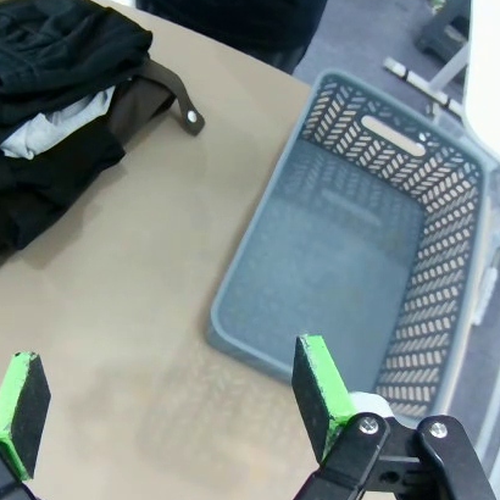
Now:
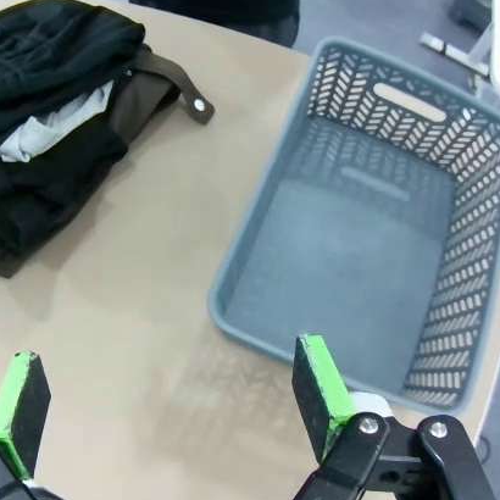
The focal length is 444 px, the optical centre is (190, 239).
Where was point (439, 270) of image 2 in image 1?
[406, 292]
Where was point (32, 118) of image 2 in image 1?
[41, 115]
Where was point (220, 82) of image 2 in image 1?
[212, 96]
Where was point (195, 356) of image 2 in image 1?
[178, 362]
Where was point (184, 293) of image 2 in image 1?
[169, 300]
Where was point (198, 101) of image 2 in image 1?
[191, 113]
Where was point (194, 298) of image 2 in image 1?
[178, 305]
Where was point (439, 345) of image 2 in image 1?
[407, 362]
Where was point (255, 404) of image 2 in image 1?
[233, 409]
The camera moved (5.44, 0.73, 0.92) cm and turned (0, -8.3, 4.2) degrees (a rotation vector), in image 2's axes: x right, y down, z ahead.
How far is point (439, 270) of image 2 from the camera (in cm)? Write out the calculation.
Match in image 1: (406, 292)
Lens distortion: too large to triangulate
Depth ≈ 43.3 cm
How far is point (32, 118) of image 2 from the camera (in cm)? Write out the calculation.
Match in image 1: (41, 115)
Lens distortion: too large to triangulate
Depth ≈ 35.5 cm
